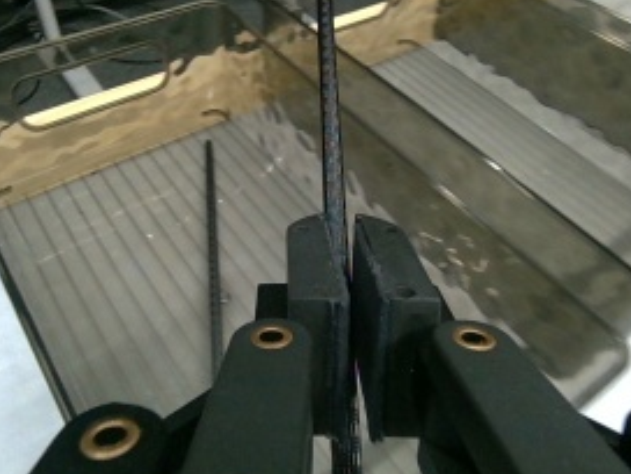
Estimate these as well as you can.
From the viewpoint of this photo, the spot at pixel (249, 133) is 313 millimeters away.
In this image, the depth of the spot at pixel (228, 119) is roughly 321 millimeters.
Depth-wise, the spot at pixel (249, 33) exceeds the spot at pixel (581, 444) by 217 millimeters.
